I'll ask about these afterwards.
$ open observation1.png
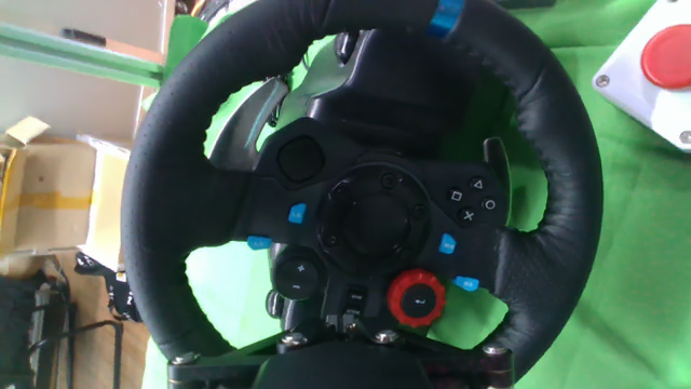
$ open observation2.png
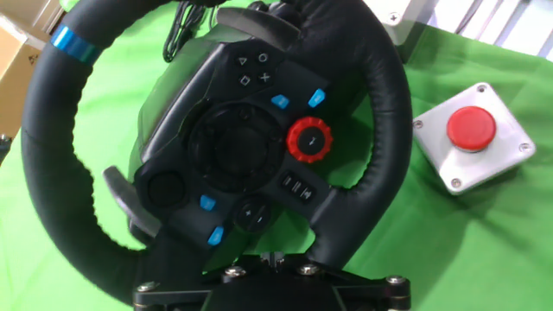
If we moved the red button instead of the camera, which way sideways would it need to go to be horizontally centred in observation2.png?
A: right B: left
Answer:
B
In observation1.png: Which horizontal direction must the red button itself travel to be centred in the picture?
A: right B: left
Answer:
B
